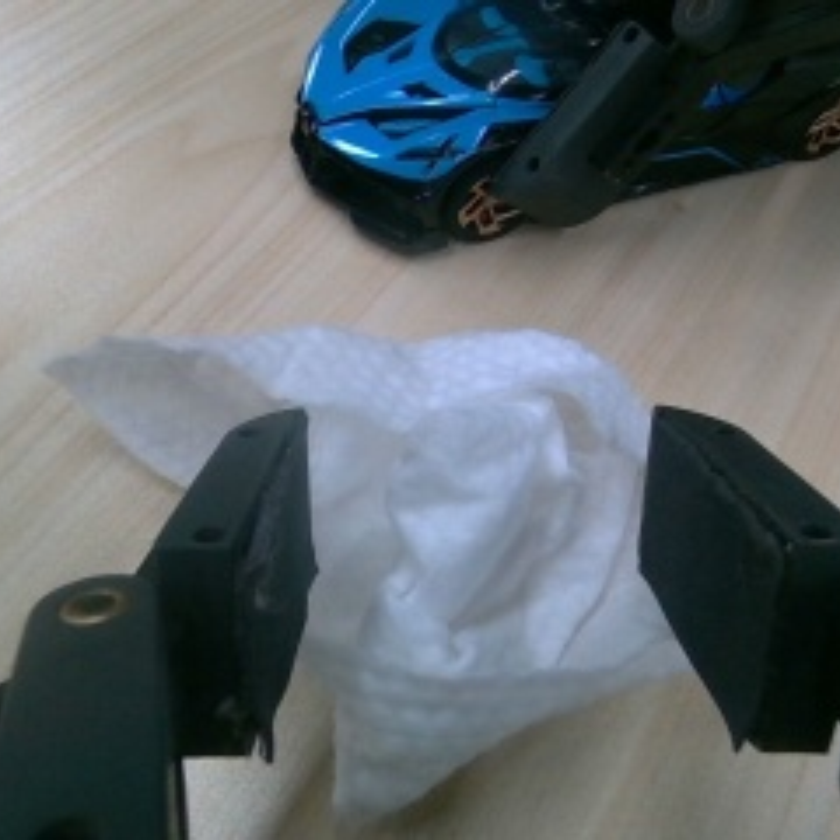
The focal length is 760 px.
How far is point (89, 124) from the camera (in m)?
0.182
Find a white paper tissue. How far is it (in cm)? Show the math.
Position in the image: (533, 610)
Edges: (318, 329), (517, 730)
Span in the image = sqrt((517 - 318)^2 + (730 - 329)^2) = 448 px
Actual span ≈ 5.9 cm
Distance = focal length * actual span / span in the image = 760 * 5.9 / 448 = 10.0 cm
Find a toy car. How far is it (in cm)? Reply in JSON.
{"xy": [502, 113], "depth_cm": 15.6}
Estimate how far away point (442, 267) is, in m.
0.164
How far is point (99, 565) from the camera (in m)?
0.127
